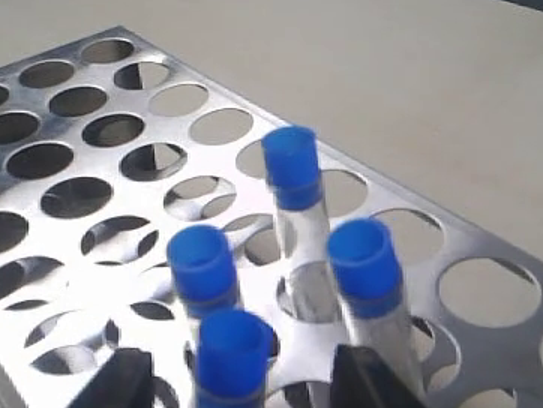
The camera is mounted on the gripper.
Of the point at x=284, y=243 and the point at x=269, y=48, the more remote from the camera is the point at x=269, y=48.
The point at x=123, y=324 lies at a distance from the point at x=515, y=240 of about 19.3 cm.
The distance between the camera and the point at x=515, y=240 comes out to 30.8 cm.
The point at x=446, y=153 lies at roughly 36.1 cm from the camera.
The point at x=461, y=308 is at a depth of 28.0 cm.
